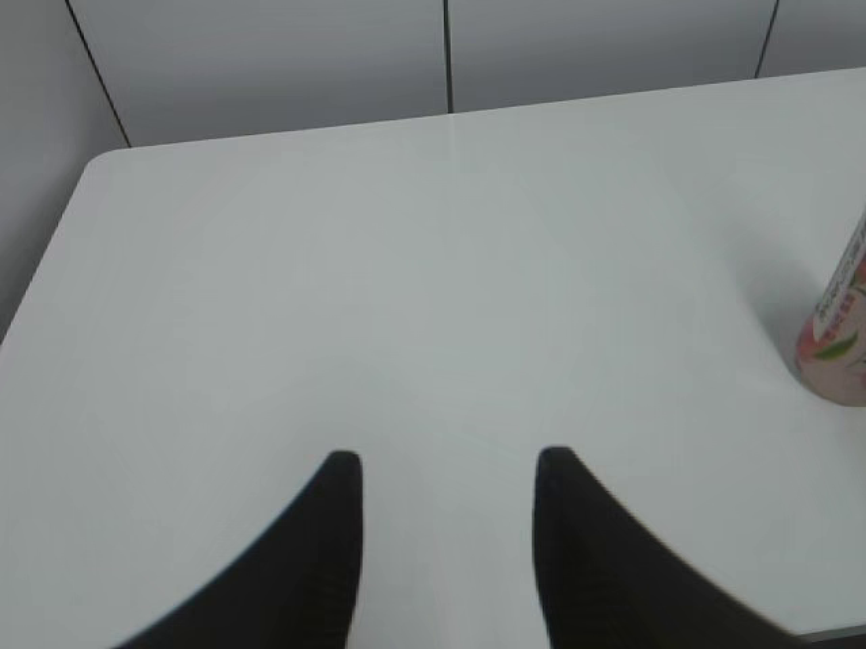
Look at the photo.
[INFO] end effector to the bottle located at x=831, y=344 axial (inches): 11.2
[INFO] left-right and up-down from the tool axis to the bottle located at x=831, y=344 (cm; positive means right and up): 24.4, -9.9
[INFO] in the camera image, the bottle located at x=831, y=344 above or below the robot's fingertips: above
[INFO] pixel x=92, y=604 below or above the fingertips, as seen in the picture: below
